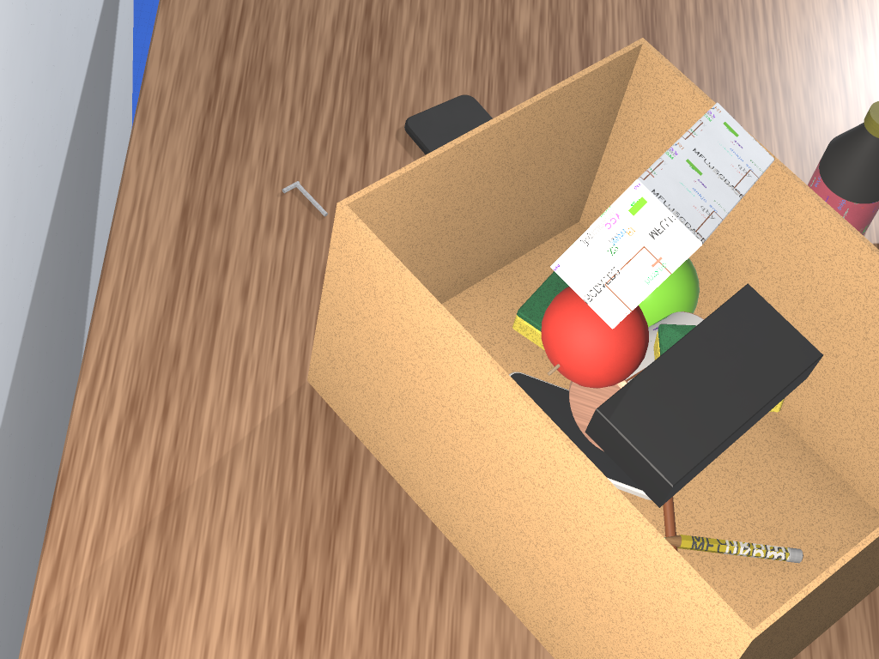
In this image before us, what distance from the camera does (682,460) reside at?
1097 mm

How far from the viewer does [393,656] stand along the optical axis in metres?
1.196

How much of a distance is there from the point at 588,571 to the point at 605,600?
0.023 metres

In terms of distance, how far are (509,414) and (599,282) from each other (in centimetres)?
10.7

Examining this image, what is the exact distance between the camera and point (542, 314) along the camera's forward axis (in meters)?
1.359

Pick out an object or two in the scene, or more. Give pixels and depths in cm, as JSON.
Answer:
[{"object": "box", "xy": [702, 394], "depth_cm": 112.1}, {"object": "pencil", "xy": [736, 548], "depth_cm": 127.1}]

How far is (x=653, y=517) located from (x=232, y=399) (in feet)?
1.109

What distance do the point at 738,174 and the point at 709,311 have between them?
233 mm

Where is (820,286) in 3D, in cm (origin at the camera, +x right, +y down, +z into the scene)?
(28.5, -3.2, 125.6)

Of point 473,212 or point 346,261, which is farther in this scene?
point 473,212

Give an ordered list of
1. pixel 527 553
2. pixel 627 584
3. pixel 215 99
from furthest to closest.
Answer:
pixel 215 99 → pixel 527 553 → pixel 627 584

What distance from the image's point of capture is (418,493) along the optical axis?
4.136 ft

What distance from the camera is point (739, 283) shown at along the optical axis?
1328mm

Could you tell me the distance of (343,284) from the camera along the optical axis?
1193 mm

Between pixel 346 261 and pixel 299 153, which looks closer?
pixel 346 261

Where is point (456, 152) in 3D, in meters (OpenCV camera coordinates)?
(0.012, -0.127, 1.200)

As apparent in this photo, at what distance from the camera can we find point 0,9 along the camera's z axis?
1072 mm

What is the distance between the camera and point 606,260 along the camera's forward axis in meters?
1.102
